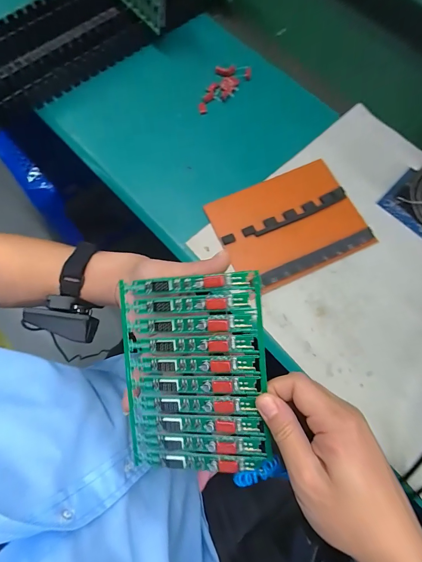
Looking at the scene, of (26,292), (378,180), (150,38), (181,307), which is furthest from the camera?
(150,38)

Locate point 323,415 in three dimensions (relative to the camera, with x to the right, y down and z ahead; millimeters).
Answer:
(78, 94, 216)

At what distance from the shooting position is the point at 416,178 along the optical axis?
0.345 metres

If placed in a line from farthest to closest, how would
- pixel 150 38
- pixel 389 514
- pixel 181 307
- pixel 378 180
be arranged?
pixel 150 38, pixel 378 180, pixel 181 307, pixel 389 514

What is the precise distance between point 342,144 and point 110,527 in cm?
48.3

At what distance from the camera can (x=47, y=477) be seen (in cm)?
24.1

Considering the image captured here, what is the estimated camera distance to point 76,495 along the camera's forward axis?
0.251 m

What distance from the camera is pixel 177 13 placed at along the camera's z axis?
0.478 metres

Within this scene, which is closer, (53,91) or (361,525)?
(361,525)

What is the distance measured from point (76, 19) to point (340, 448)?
62.9 centimetres

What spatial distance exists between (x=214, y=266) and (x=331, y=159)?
0.259 metres

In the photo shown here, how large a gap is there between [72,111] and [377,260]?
1.465ft

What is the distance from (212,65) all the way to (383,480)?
51.2 cm

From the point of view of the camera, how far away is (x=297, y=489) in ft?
0.683

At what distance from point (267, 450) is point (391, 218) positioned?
1.011 ft

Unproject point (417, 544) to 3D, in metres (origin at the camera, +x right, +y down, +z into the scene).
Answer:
(0.118, 0.151, 0.177)

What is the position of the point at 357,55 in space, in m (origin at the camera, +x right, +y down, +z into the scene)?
(0.233, -0.360, 0.495)

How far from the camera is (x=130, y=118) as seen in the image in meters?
0.427

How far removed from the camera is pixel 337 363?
1.090 ft

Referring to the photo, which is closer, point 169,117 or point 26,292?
point 26,292

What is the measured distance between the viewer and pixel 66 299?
319mm

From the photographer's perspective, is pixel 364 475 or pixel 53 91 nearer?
pixel 364 475

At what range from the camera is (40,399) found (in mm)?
278
